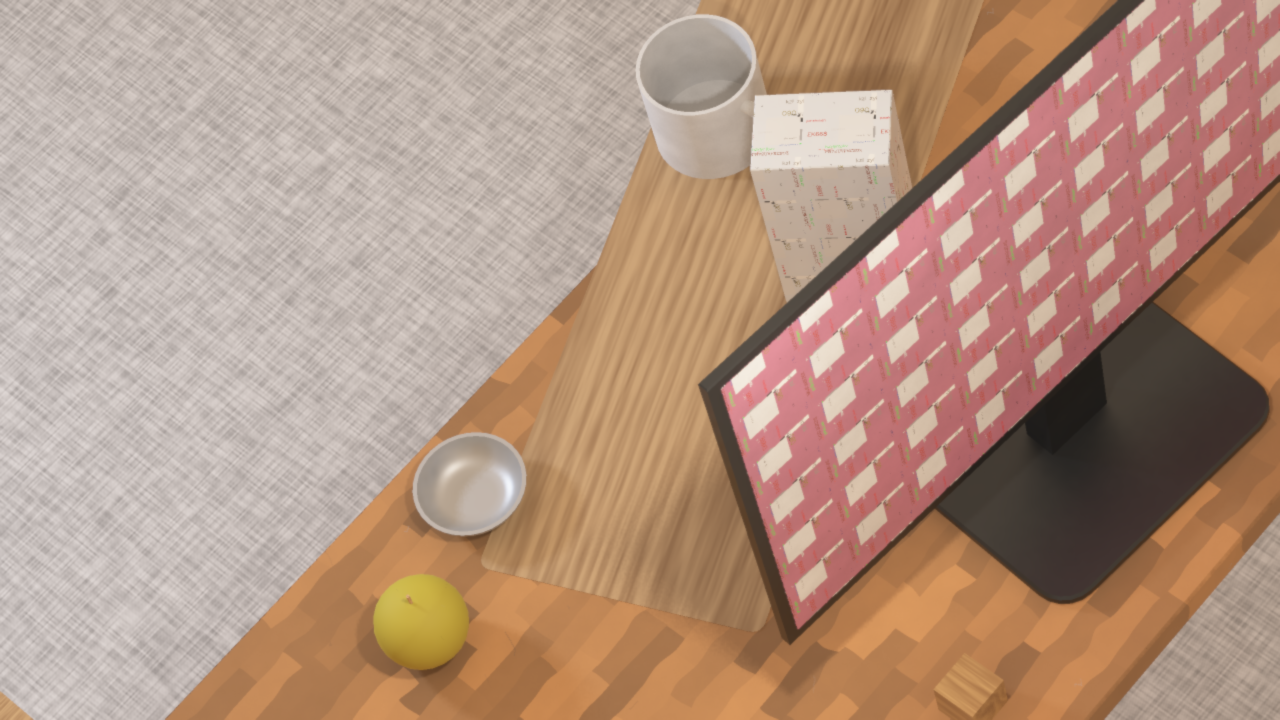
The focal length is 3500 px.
[INFO] pixel <1003, 353> distance from lens: 2.26 meters
[INFO] the box at <824, 174> / the mug at <701, 94> distance: 0.28 meters
[INFO] further back: the mug at <701, 94> or pixel <290, 577>: pixel <290, 577>
[INFO] measured depth of the box at <824, 174>: 2.40 meters
[INFO] distance from camera to the monitor at <1019, 326>: 2.25 meters
[INFO] pixel <943, 258> depth: 2.12 meters
[INFO] pixel <1253, 609>-pixel <754, 82> closer to camera: pixel <754, 82>
